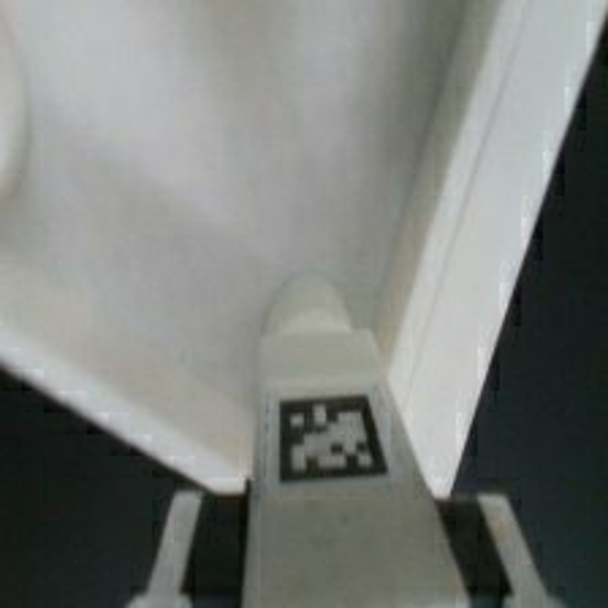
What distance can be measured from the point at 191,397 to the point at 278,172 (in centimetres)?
5.1

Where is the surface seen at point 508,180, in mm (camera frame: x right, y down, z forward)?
(58, -19, 125)

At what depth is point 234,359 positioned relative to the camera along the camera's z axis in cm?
15.3

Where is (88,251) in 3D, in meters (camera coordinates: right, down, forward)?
(-0.073, -0.009, 0.144)

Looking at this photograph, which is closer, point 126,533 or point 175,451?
point 175,451

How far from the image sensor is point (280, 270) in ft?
0.49

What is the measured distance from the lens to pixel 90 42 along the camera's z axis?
0.13 metres

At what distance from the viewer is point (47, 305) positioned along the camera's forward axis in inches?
5.08

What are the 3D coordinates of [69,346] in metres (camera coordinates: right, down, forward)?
(-0.069, 0.008, 0.124)

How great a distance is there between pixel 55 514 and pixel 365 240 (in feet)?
0.42

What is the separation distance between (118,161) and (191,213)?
0.081 feet

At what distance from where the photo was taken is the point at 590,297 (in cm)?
16.2

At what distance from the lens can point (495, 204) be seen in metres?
0.13

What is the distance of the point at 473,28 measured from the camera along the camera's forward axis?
0.443ft

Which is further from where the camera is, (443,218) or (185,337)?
(185,337)

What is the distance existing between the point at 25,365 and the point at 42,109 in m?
0.05

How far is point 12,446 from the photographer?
0.15 m

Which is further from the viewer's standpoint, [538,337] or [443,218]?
[538,337]

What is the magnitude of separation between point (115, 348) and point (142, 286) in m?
0.02

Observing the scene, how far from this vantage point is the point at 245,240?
0.15m

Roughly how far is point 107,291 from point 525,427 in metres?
0.16
